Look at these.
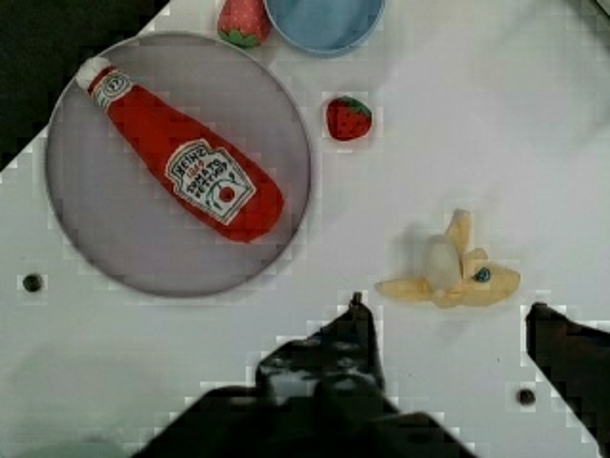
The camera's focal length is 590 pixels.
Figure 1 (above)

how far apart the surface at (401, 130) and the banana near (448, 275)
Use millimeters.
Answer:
151 millimeters
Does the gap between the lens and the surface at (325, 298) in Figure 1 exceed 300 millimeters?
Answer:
yes
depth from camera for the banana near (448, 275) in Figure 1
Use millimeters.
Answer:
560 millimeters
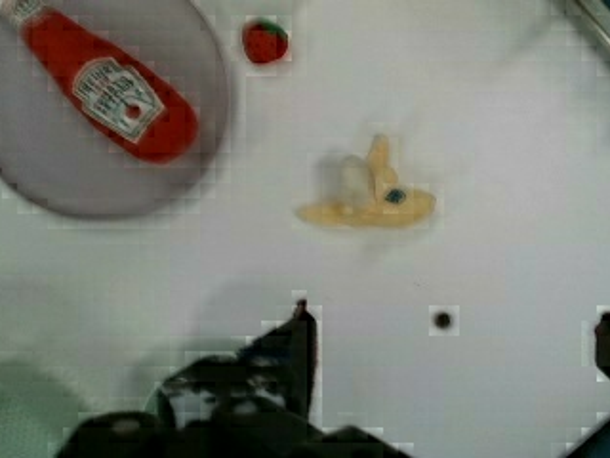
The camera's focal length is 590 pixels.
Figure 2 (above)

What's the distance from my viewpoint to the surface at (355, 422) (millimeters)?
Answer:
558 millimeters
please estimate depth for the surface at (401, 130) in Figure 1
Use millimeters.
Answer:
581 millimeters
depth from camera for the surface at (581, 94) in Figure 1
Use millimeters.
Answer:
574 millimeters
